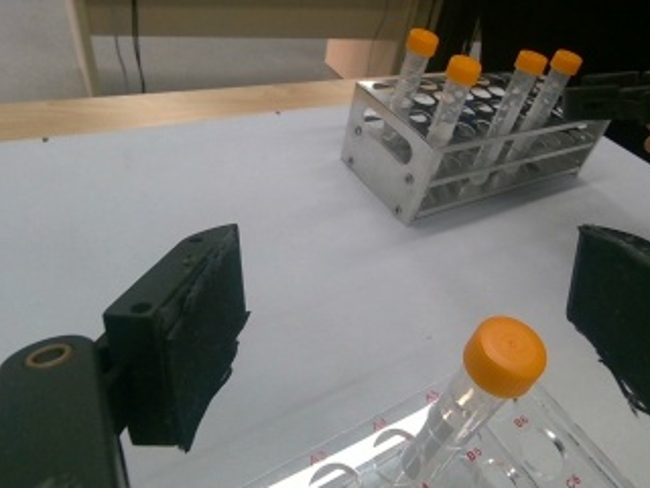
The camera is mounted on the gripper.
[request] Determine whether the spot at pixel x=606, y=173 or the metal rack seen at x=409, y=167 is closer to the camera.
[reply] metal rack seen at x=409, y=167
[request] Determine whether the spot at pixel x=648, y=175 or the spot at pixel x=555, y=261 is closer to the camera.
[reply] spot at pixel x=555, y=261
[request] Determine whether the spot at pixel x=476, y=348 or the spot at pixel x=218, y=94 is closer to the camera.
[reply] spot at pixel x=476, y=348
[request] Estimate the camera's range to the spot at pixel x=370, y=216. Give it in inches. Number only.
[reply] 13.8
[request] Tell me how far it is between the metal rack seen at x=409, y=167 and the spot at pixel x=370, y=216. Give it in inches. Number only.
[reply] 2.0
